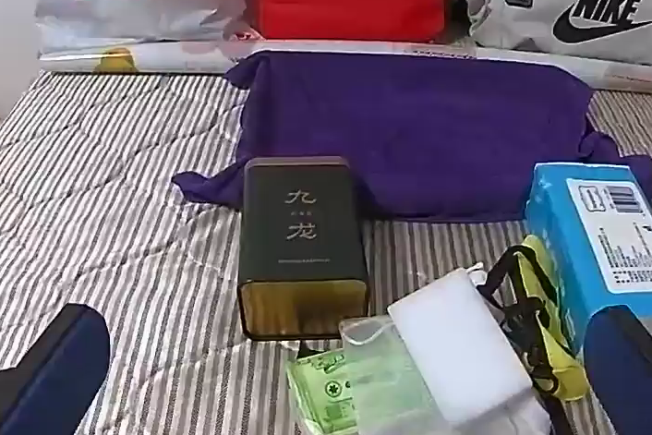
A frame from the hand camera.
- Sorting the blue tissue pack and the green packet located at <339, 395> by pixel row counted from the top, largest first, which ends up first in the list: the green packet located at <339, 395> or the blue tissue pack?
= the green packet
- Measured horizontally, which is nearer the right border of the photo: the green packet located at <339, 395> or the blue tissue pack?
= the blue tissue pack
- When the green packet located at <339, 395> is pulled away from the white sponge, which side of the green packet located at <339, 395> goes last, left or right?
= right
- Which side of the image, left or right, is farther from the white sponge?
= left
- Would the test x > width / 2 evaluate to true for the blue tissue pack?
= yes
